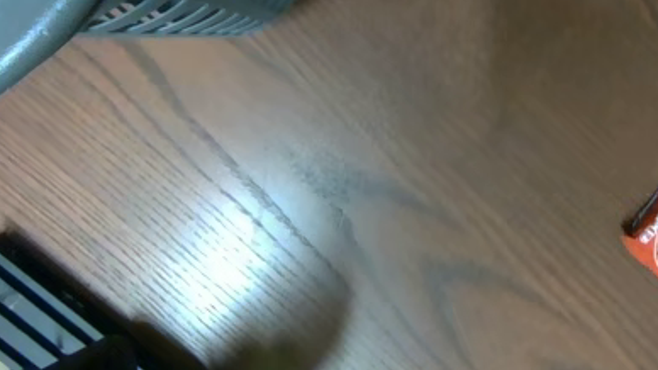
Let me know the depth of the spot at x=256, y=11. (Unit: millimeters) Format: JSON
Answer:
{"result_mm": 291}
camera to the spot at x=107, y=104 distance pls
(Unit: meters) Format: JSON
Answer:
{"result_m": 0.382}
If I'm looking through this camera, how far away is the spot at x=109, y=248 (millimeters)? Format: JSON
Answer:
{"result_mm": 397}
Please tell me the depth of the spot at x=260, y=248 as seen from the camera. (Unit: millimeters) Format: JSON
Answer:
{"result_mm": 382}
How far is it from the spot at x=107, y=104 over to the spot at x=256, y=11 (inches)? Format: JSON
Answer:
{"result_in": 5.7}
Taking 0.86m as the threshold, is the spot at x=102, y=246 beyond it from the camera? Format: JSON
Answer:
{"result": false}
